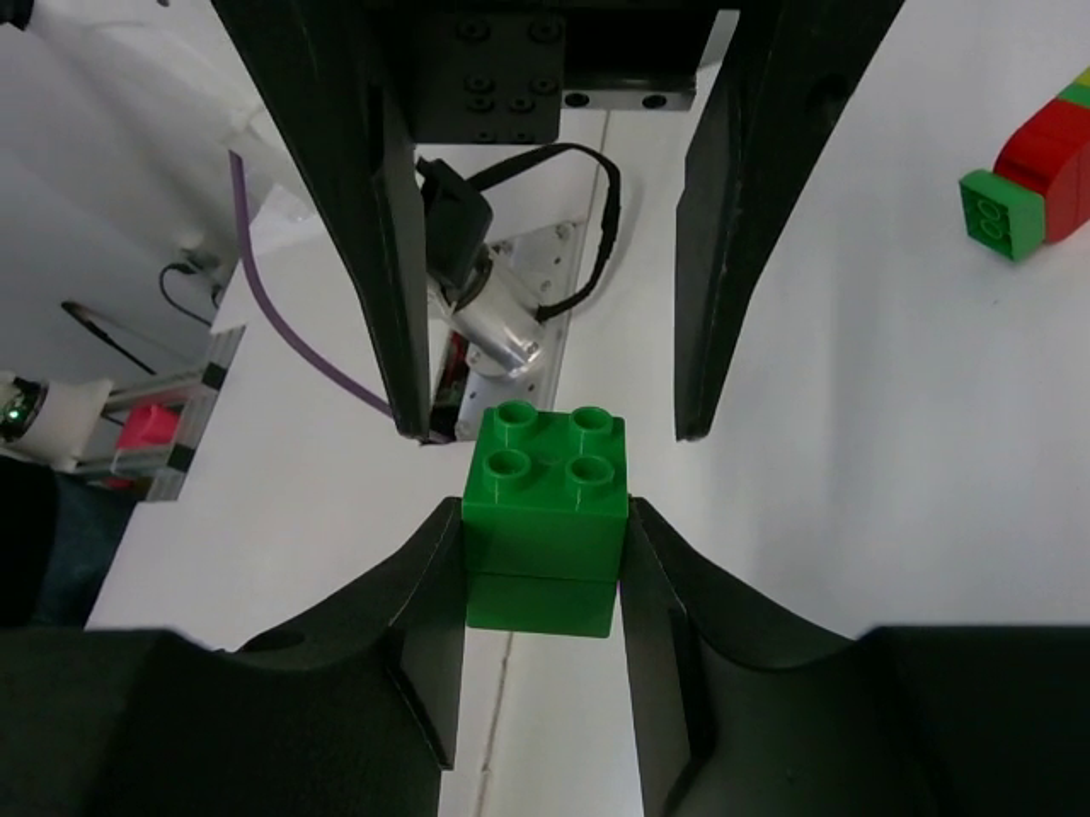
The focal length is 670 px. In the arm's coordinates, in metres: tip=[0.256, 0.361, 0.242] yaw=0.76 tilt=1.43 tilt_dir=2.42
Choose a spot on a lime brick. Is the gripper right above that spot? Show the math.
Lime brick: pixel (1005, 213)
Spot straight below the gripper: (544, 513)
Gap right in the picture ≈ 0.147 m
Gap up in the picture ≈ 0.197 m
Picture right, in the arm's axes = (cos(yaw), sin(yaw)) = (cos(0.76), sin(0.76)) = (0.725, 0.689)
Picture up, in the arm's axes = (-sin(yaw), cos(yaw)) = (-0.689, 0.725)
Move = gap right × picture right + gap up × picture up = 0.147 × (0.725, 0.689) + 0.197 × (-0.689, 0.725) = (-0.029, 0.244) m
Target = tip + move = (0.256, 0.361) + (-0.029, 0.244) = (0.227, 0.605) m
Length of the move = √((-0.029)² + 0.244²) = 0.246 m
Lined up (within 0.02 m)? 0.246 ≥ 0.02, so no
